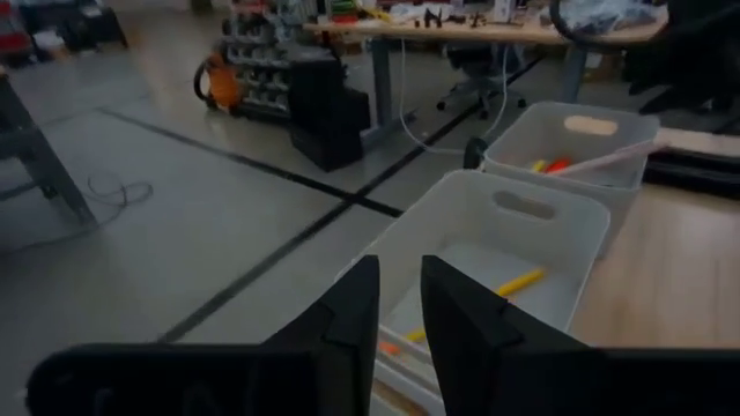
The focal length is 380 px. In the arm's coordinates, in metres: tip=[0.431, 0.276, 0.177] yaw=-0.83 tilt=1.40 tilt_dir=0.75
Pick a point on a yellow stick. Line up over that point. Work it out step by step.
Yellow stick: pixel (519, 281)
Going straight down, the gripper lands: below the picture
Error right in the picture ~ 0.106 m
Error up in the picture ~ 0.169 m
Picture right, in the arm's axes = (cos(yaw), sin(yaw)) = (cos(-0.83), sin(-0.83)) = (0.675, -0.738)
Picture up, in the arm's axes = (-sin(yaw), cos(yaw)) = (0.738, 0.675)
Move = error right * picture right + error up * picture up = 0.106 * (0.675, -0.738) + 0.169 * (0.738, 0.675) = (0.196, 0.036) m
Goal = tip + move = (0.431, 0.276) + (0.196, 0.036) = (0.627, 0.312) m
Length of the move = sqrt(0.196**2 + 0.036**2) = 0.199 m
Already lined up (within 0.02 m)? 0.199 >= 0.02, so no
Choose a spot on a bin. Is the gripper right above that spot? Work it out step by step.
Bin: pixel (486, 247)
Going straight down, the gripper lands: below the picture
Error right in the picture ~ 0.090 m
Error up in the picture ~ 0.221 m
Picture right, in the arm's axes = (cos(yaw), sin(yaw)) = (cos(-0.83), sin(-0.83)) = (0.675, -0.738)
Picture up, in the arm's axes = (-sin(yaw), cos(yaw)) = (0.738, 0.675)
Move = error right * picture right + error up * picture up = 0.090 * (0.675, -0.738) + 0.221 * (0.738, 0.675) = (0.224, 0.083) m
Goal = tip + move = (0.431, 0.276) + (0.224, 0.083) = (0.655, 0.359) m
Length of the move = sqrt(0.224**2 + 0.083**2) = 0.239 m
Lined up (within 0.02 m)? 0.239 >= 0.02, so no
